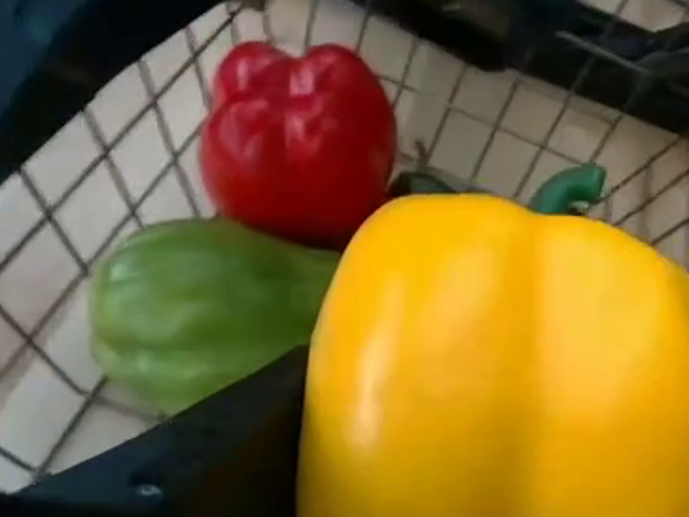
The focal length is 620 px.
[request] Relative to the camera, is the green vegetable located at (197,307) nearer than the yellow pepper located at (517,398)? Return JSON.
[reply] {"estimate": false}
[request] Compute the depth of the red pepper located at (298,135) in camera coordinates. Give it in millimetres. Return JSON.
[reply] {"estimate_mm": 217}
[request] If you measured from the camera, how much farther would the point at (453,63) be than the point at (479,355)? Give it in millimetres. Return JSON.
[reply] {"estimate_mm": 283}
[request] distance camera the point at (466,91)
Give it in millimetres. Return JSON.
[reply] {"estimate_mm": 356}
